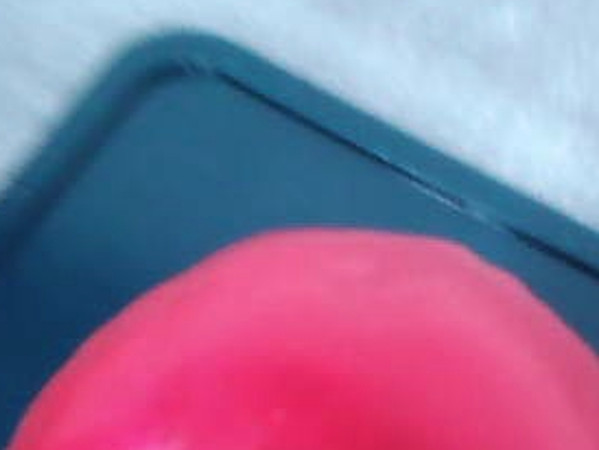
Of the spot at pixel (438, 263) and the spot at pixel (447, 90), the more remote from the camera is the spot at pixel (447, 90).
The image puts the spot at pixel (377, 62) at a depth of 288 mm.
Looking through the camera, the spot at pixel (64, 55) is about 294 mm away.
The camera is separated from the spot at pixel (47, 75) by 291 mm.
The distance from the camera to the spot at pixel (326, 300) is 86 mm.
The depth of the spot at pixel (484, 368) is 82 mm.
